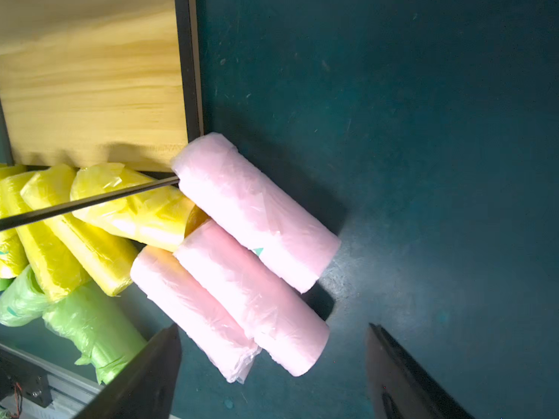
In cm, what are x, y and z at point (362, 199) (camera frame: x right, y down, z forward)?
(6.7, -0.8, 21.1)

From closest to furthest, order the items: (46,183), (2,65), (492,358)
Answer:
(492,358) < (46,183) < (2,65)

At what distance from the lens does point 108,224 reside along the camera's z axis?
236mm

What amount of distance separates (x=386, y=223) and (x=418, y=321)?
82 mm

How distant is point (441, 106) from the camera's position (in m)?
0.181

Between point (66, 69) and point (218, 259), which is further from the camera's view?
point (66, 69)

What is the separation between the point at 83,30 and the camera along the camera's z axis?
0.238 metres

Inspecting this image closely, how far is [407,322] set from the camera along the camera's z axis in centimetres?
22.3

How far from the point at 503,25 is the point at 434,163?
0.086 meters

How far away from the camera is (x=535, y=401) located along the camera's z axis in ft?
0.682

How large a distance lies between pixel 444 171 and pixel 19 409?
745 millimetres

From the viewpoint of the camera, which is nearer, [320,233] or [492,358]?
[320,233]

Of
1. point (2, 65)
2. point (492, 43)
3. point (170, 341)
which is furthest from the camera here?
point (2, 65)

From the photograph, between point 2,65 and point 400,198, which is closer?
point 400,198

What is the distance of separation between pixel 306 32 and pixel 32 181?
11.92 inches

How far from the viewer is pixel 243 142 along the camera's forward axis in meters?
0.228

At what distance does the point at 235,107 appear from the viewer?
0.223m

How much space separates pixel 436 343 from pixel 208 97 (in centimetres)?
27.9

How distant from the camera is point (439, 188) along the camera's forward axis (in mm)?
193

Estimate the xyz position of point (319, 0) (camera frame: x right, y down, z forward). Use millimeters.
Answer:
(30, -146, 186)

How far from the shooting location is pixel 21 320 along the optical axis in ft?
1.118

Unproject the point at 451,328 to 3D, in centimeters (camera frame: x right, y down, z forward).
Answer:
(13.7, 8.8, 21.3)

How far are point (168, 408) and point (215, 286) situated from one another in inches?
4.98
